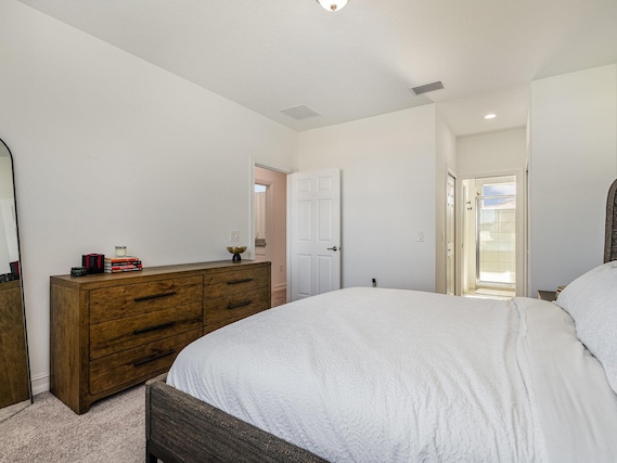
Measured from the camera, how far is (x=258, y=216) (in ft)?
19.6

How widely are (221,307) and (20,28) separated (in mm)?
2375

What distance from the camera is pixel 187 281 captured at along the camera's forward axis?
2.54 meters

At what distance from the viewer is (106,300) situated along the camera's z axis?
205 cm

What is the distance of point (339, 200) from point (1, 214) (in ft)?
10.6

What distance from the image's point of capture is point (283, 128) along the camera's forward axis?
4.48 m

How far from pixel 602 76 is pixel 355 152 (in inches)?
96.9

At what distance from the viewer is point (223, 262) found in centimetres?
323

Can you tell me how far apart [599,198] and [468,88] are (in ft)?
5.11

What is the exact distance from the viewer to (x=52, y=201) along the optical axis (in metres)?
2.27

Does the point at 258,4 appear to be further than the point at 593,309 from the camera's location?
Yes

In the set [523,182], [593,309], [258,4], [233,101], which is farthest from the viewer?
[523,182]

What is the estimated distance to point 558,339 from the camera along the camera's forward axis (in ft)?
3.71

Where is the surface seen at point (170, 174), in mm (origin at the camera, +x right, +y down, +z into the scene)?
(-1278, -535, 3037)

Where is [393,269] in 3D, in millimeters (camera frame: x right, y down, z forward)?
(1028, 459, 3969)

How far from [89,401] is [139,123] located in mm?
2119

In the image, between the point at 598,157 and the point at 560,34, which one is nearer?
the point at 560,34

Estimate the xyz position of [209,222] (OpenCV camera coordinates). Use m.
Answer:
(-1.03, -0.09, 3.41)

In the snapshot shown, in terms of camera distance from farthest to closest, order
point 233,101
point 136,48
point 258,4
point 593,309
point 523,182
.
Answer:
point 523,182, point 233,101, point 136,48, point 258,4, point 593,309

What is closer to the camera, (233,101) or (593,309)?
(593,309)

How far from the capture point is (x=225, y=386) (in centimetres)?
112

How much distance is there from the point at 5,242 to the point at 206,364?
1.78m

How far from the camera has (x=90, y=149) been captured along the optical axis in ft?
8.12
